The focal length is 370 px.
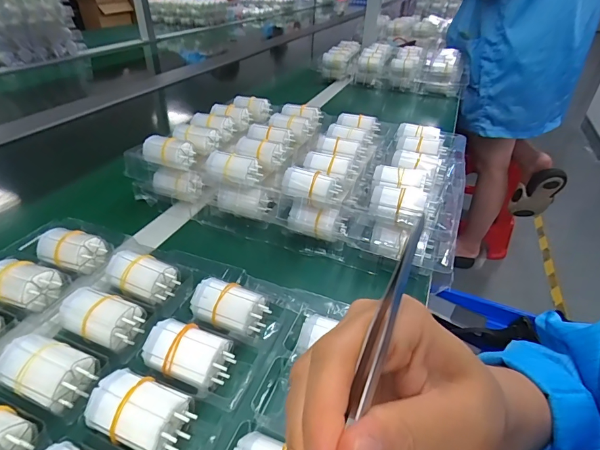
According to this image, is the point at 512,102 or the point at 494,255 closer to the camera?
the point at 512,102

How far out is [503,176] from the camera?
52.84 inches

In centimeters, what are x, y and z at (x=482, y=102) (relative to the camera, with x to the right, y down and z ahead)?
(55.6, -37.6, 113.0)

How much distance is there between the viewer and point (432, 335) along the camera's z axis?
0.506ft

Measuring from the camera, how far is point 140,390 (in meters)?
0.24

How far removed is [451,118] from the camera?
1.00m

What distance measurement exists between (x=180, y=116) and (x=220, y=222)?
2175 mm

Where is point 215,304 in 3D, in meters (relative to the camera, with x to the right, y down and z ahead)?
(-0.071, 0.067, 0.310)

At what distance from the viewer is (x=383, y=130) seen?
1.874 ft

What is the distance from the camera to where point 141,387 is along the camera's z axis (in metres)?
0.24

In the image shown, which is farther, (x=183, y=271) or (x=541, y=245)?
(x=541, y=245)

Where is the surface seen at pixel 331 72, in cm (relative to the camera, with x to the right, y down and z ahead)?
(8.4, -40.1, 97.3)

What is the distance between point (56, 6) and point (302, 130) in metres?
1.02

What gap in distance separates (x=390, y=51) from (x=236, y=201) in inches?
35.27

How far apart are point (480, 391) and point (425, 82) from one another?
946mm

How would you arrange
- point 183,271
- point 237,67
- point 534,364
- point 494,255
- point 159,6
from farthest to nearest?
point 237,67
point 159,6
point 494,255
point 183,271
point 534,364

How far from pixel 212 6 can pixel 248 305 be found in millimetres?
1752

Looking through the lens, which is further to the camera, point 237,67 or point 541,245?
point 237,67

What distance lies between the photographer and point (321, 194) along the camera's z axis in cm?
40.1

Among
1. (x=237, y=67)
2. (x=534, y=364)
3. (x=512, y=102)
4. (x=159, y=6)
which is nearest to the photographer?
(x=534, y=364)

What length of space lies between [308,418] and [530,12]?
1295mm

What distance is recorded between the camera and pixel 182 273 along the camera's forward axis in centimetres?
35.4

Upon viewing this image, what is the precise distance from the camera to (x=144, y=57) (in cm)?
138.7
